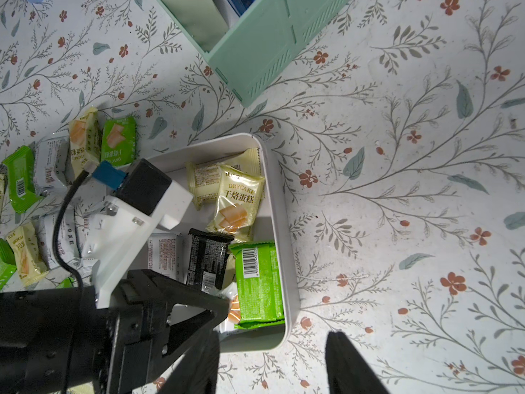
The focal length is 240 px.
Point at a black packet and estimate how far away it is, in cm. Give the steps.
Pixel: (206, 261)
Opposite edges: (188, 257), (226, 264)
Span in the image = sqrt((226 - 188)^2 + (264 - 257)^2) = 39 px
Physical span: about 4.5 cm
Depth = focal length * physical span / span in the image = 240 * 4.5 / 39 = 27.7 cm
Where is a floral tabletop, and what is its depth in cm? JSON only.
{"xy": [463, 182], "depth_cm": 22.6}
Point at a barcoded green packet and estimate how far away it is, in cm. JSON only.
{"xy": [260, 282], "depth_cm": 23.3}
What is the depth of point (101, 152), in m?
0.33
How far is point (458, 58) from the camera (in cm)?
23.4
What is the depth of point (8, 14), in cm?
42.9
